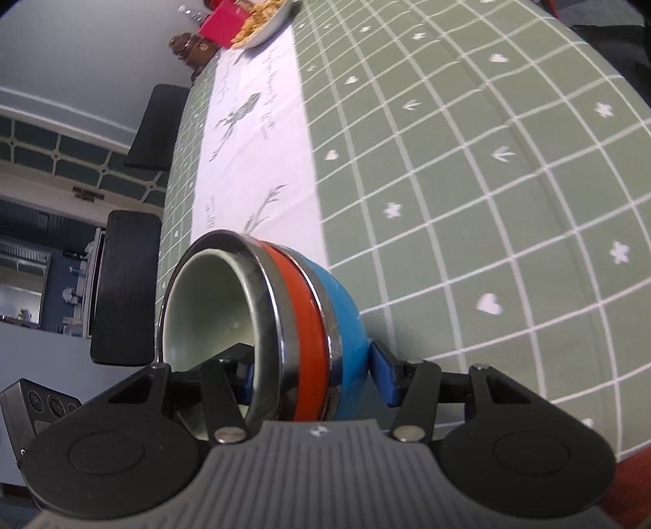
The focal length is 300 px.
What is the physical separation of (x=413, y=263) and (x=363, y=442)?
0.178 metres

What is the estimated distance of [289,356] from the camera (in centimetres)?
10.0

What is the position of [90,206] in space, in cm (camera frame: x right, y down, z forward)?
(-160.8, -47.4, 164.4)

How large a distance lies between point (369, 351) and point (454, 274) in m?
0.098

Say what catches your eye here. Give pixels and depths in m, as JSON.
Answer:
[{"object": "green checked cloth", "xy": [489, 182], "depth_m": 0.184}, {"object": "red box", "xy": [221, 24], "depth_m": 0.630}]

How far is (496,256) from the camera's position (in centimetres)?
17.5

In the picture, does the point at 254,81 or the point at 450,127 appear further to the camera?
the point at 254,81

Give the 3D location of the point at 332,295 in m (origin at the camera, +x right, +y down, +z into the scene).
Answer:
(0.005, 0.009, 0.126)

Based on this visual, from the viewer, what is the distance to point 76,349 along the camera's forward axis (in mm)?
1310

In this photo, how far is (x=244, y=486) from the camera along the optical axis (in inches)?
1.62

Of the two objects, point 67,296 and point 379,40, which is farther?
point 67,296

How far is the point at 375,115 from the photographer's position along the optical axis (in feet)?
0.880

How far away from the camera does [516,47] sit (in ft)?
0.555

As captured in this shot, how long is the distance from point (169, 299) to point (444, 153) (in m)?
0.219

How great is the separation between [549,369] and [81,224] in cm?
240.0

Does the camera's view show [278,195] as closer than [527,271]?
No

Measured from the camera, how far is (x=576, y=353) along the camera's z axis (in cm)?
12.6

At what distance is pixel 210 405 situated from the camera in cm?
6.9
